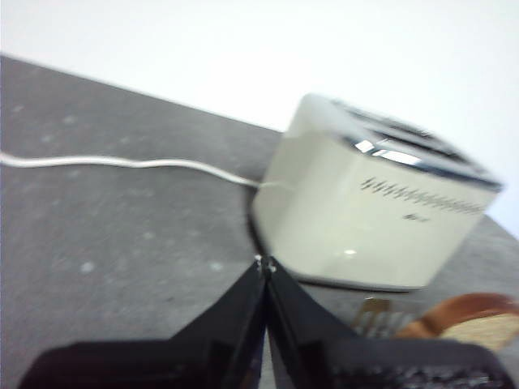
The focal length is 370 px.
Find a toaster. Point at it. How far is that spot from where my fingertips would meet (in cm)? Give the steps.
Where the fingertips would meet: pixel (265, 269), depth ≈ 13.3 cm
Toaster: pixel (366, 202), depth ≈ 36.1 cm
Ahead = object depth - fingertip depth = 36.1 - 13.3 = 22.8 cm
Right of the fingertips ≈ 9.9 cm
Down from the fingertips ≈ -2.0 cm
Straight-line distance = √(ahead² + right² + down²) = √(22.8² + 9.9² + (-2.0)²) = 24.9 cm
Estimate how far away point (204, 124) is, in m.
0.730
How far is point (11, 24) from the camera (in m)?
0.618
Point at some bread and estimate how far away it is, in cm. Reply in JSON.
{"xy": [483, 319], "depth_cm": 25.1}
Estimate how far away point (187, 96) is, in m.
0.780
